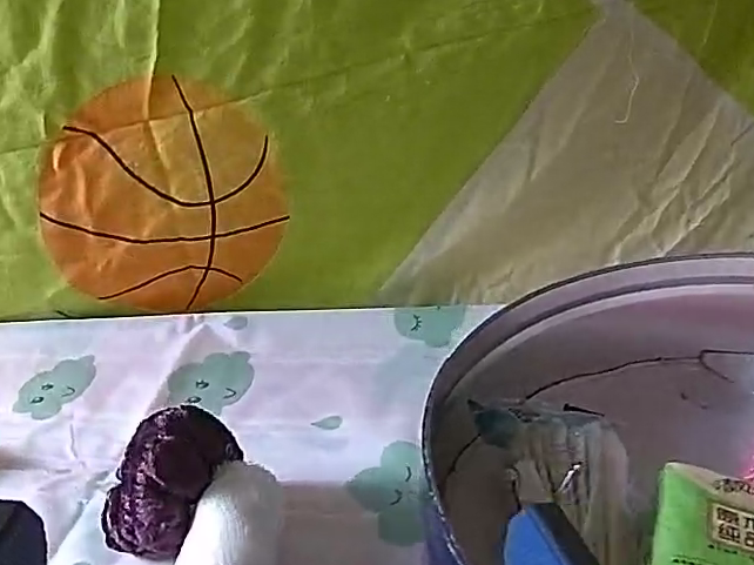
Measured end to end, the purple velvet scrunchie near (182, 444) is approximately 6 cm.
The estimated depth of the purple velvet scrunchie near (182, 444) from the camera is 24 cm.
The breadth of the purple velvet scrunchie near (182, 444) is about 3 cm.
